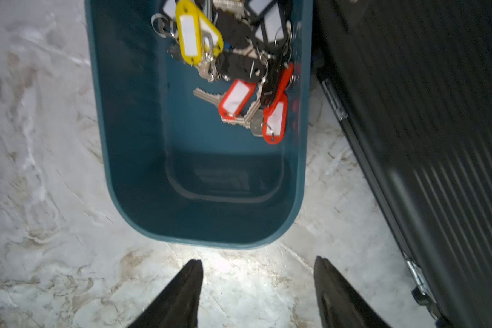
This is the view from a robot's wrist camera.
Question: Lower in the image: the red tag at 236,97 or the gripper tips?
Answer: The gripper tips

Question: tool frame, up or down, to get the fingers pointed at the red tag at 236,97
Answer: Up

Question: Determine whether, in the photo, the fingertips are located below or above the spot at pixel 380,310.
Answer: Above

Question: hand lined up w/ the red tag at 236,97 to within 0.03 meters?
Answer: No

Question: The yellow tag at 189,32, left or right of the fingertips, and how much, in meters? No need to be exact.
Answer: 0.07 meters left

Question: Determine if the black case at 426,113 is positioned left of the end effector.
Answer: No

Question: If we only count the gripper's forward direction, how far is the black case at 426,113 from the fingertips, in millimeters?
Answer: 54 millimeters

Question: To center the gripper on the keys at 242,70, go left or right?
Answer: Left

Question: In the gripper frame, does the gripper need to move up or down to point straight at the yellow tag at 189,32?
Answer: Up

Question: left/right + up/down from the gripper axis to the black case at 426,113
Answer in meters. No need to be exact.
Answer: 0.10 meters right, 0.06 meters up

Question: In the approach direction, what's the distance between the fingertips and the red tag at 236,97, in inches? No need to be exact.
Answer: 5 inches

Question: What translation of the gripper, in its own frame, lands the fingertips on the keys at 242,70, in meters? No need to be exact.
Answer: 0.02 meters left, 0.08 meters up, 0.14 meters forward

